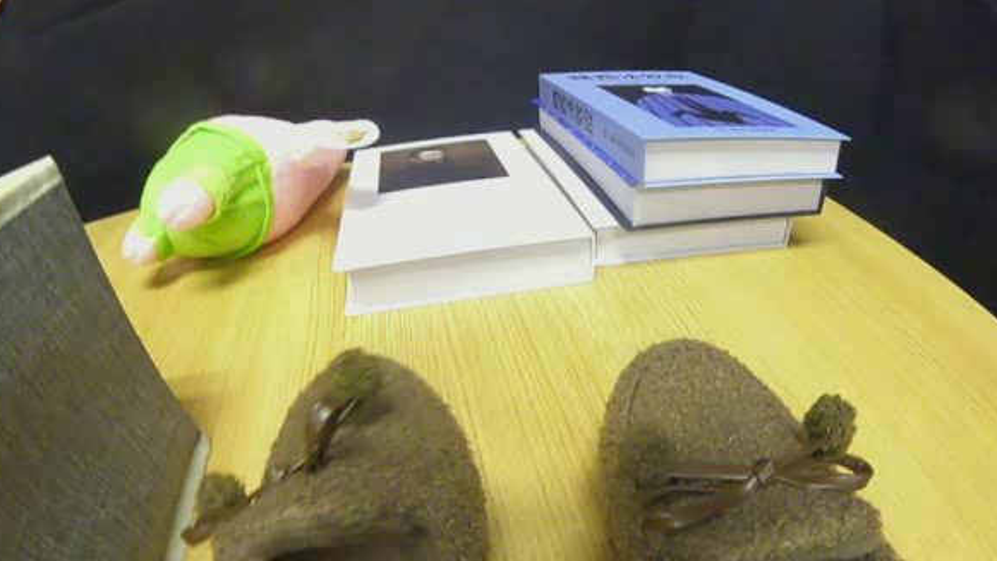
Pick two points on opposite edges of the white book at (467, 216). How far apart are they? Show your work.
Actual size ≈ 16.2 cm
Edge pixels: (339, 235), (570, 202)
Apparent size = √((570 - 339)² + (235 - 202)²) = 233 px
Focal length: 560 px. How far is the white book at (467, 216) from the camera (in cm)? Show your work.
Depth = focal length × actual size / apparent size = 560 × 16.2 / 233 = 38.9 cm
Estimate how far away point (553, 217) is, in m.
0.361
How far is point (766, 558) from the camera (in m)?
0.111
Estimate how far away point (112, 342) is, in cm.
17.8
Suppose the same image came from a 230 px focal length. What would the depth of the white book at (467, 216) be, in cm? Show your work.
Depth = focal length × actual size / apparent size = 230 × 16.2 / 233 = 16.0 cm
